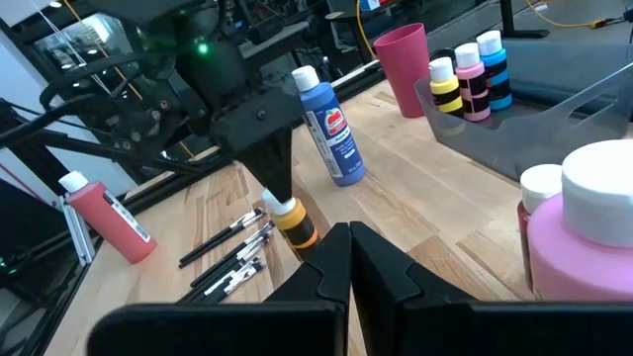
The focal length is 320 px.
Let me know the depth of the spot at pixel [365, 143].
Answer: Approx. 53.2 cm.
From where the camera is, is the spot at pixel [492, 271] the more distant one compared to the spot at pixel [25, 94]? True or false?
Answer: False.
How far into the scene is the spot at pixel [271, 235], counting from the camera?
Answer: Approx. 42.5 cm.
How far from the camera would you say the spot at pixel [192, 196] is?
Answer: Approx. 64.8 cm.
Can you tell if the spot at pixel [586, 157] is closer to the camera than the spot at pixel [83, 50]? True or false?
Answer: True.
